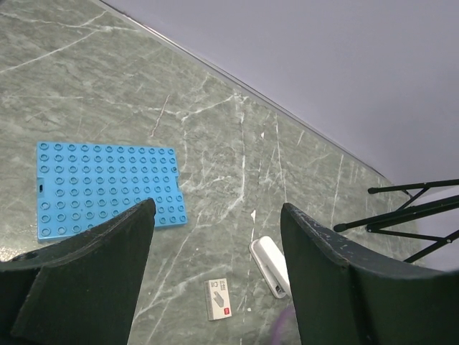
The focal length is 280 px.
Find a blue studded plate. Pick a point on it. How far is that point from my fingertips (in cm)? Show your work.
Where the fingertips would meet: at (217, 207), depth ≈ 14.9 cm
Blue studded plate: at (88, 182), depth ≈ 36.9 cm
Ahead = object depth − fingertip depth = 36.9 − 14.9 = 22.0 cm
Right of the fingertips ≈ -17.9 cm
Down from the fingertips ≈ -0.6 cm
Total distance = √(ahead² + right² + down²) = √(22.0² + (-17.9)² + (-0.6)²) = 28.4 cm
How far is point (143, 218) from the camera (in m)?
0.131
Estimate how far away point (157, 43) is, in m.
0.570
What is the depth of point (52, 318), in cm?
6.7
